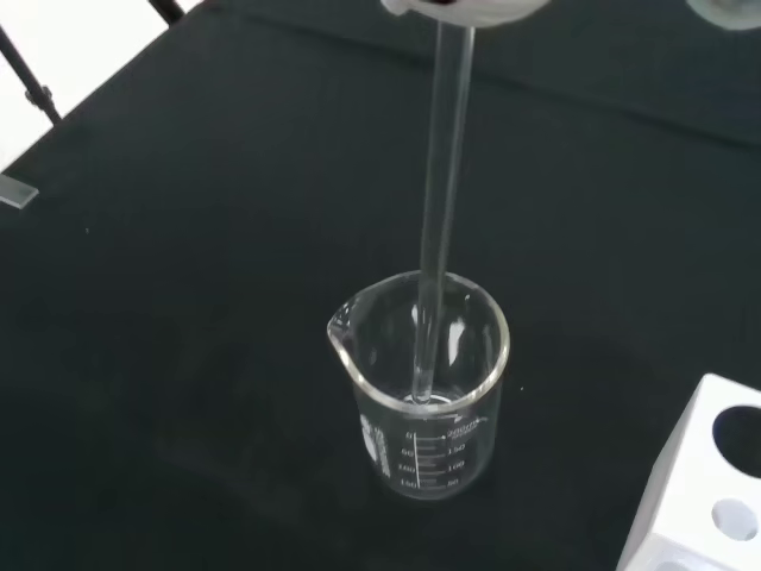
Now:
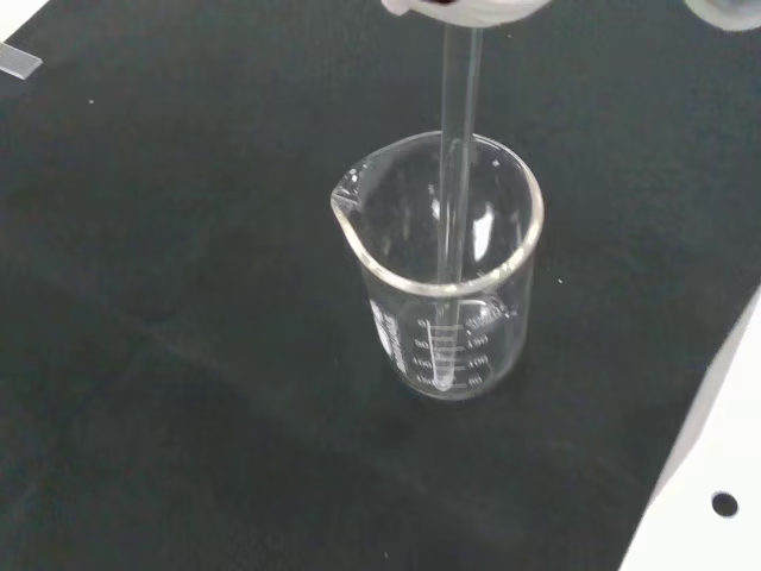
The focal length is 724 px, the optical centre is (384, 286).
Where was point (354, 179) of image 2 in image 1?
[347, 311]
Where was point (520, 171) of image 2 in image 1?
[489, 306]
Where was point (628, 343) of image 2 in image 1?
[583, 443]
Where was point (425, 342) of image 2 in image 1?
[410, 451]
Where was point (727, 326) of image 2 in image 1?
[666, 426]
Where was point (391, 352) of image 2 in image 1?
[377, 459]
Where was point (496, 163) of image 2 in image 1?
[468, 297]
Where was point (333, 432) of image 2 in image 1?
[325, 535]
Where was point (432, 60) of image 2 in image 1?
[398, 190]
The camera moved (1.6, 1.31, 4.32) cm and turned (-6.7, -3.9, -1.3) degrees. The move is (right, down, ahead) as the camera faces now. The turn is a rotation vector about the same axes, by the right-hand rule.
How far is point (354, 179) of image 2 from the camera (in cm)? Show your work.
In image 1: (347, 311)
Lens distortion: small
With the camera's turn undone = (347, 311) rotated by (6.7, 3.9, 1.3) degrees = (397, 226)
Parallax in y = 226 - 179 = 47 px
Pixels from centre = 226 - 286 = -60 px
Depth = (focal length * move down - pixels from centre * move ahead) / parallax = (724 * 1.31 - (-60) * 4.32) / 47 = (948.44 - (-259.2)) / 47 = 1207.64 / 47 = 25.7 cm
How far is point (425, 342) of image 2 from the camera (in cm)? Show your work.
In image 1: (410, 451)
Lens distortion: small
With the camera's turn undone = (410, 451) rotated by (6.7, 3.9, 1.3) degrees = (456, 365)
Parallax in x = 456 - 425 = 31 px
Pixels from centre = 456 - 384 = 72 px
Depth = (focal length * move right - pixels from centre * move ahead) / parallax = (724 * 1.6 - 72 * 4.32) / 31 = (1158.4 - 311.04) / 31 = 847.36 / 31 = 27.3 cm
